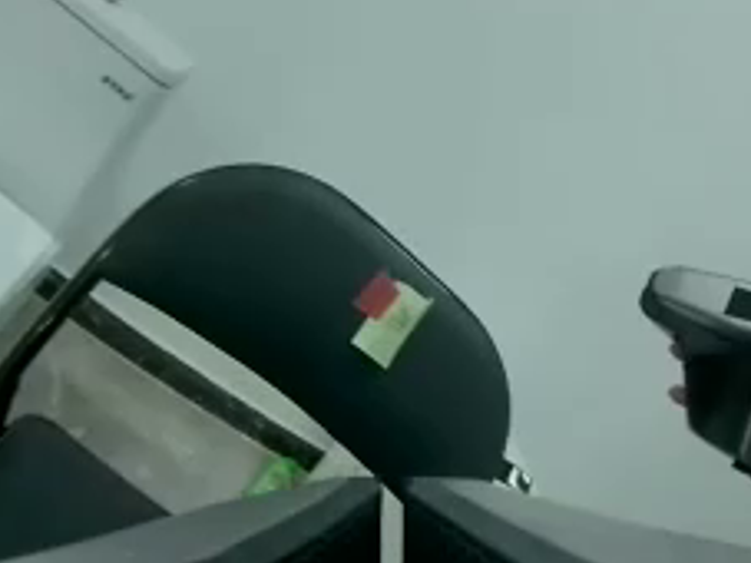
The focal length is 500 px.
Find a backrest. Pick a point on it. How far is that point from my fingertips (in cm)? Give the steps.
Where the fingertips would meet: at (429, 457), depth: about 11.0 cm
Backrest: at (259, 256), depth: about 45.2 cm
Ahead = object depth - fingertip depth = 45.2 - 11.0 = 34.2 cm
Right of the fingertips: about -13.3 cm
Down from the fingertips: about -2.7 cm
Total distance = sqrt(ahead^2 + right^2 + down^2) = sqrt(34.2^2 + (-13.3)^2 + (-2.7)^2) = 36.8 cm
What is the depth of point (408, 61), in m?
0.97
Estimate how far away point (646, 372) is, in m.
1.31
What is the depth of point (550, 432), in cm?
134.1
